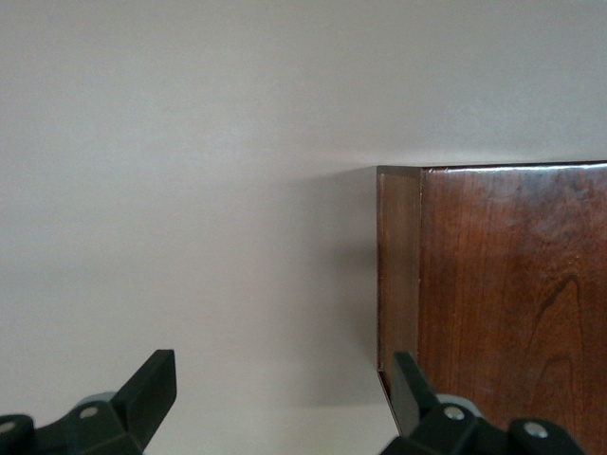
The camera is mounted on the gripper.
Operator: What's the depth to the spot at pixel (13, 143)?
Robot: About 55 cm
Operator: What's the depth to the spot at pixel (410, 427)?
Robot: About 12 cm
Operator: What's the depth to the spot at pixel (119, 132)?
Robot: About 55 cm
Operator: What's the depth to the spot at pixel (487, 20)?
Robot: About 53 cm
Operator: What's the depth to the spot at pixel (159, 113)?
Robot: About 55 cm
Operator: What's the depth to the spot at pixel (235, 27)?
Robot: About 53 cm
